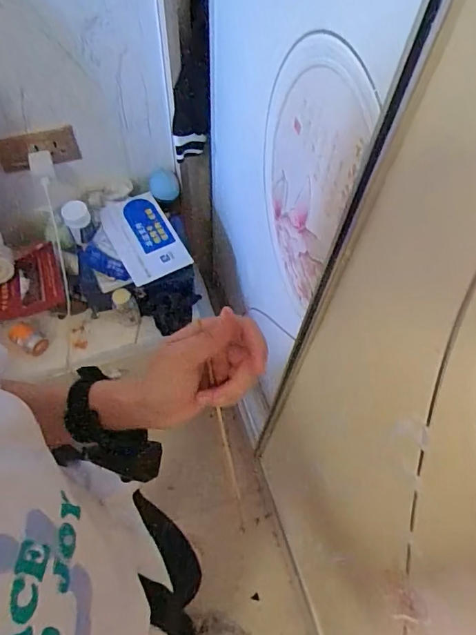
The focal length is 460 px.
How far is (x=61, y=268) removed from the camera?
1056 millimetres

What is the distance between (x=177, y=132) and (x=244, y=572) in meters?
1.117

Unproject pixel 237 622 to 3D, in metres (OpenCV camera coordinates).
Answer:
(-0.001, 0.789, 1.195)

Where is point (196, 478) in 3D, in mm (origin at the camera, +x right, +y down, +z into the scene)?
(-119, 460, 1319)

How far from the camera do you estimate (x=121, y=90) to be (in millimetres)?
875

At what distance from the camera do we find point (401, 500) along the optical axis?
1.361ft

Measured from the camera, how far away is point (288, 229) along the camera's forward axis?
2.231 ft

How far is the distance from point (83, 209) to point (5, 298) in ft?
0.905

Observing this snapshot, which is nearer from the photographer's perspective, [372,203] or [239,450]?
[372,203]

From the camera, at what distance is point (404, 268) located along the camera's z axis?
315mm

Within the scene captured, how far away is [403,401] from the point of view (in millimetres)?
366

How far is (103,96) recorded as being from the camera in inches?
34.98

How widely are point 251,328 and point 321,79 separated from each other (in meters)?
0.283

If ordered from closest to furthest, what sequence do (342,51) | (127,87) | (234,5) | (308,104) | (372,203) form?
1. (372,203)
2. (342,51)
3. (308,104)
4. (234,5)
5. (127,87)

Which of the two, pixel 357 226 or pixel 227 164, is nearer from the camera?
pixel 357 226

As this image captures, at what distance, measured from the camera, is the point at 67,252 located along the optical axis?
1.048 m

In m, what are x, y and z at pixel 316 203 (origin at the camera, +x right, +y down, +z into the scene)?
(0.098, -0.141, 0.575)

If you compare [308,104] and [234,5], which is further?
[234,5]

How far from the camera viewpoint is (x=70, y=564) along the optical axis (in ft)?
0.977

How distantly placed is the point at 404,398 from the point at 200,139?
2.431 ft

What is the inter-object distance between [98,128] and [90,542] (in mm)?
847

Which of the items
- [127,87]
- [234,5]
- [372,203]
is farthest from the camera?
[127,87]

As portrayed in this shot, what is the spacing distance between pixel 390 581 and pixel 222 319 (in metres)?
0.365
